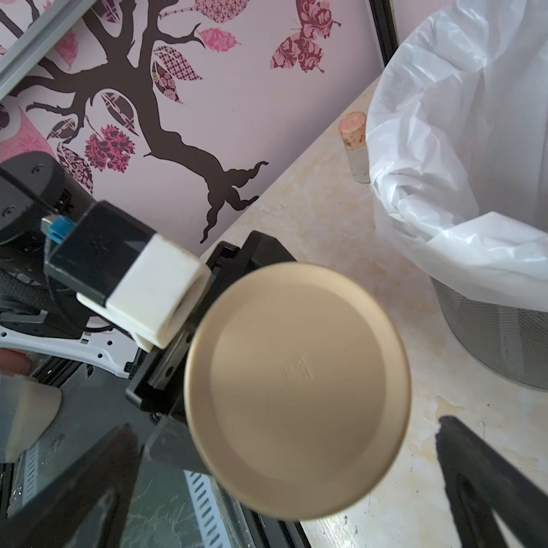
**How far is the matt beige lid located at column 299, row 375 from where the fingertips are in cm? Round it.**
2 cm.

